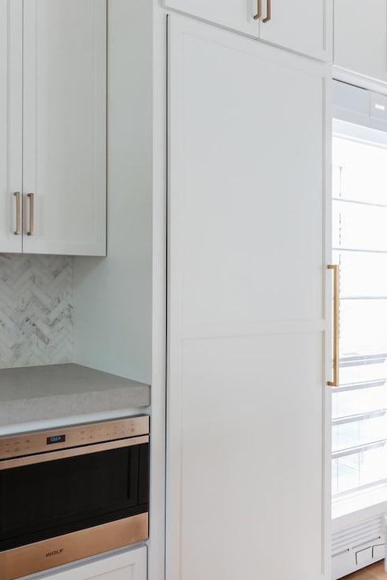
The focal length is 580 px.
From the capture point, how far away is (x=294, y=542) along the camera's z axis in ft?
6.97

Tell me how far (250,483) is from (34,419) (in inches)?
32.3

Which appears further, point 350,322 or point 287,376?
point 350,322

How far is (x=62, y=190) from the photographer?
1.95 meters

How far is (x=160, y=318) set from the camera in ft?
5.80

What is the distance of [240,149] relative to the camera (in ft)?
6.44

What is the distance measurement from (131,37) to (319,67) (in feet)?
2.50

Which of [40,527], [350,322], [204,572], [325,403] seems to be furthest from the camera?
[350,322]

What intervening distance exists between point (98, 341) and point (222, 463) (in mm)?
615

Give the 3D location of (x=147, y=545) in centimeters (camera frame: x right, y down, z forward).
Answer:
(-14, 80, 177)

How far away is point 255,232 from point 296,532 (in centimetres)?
113

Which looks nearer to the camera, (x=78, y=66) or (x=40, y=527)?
(x=40, y=527)

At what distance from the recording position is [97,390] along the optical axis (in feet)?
5.52

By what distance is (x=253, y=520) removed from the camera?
6.53 ft

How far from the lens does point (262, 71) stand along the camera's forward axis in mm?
2023

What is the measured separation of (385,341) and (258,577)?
1375 millimetres

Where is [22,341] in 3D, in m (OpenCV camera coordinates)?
(-0.64, 0.20, 2.15)

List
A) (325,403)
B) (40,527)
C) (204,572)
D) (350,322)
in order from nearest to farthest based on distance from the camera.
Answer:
(40,527) < (204,572) < (325,403) < (350,322)

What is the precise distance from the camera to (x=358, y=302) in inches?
109

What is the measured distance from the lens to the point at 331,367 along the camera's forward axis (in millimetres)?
2261

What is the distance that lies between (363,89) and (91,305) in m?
1.51

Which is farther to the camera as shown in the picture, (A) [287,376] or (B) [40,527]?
(A) [287,376]

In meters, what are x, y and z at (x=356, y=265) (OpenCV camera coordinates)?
(0.78, -0.12, 2.77)
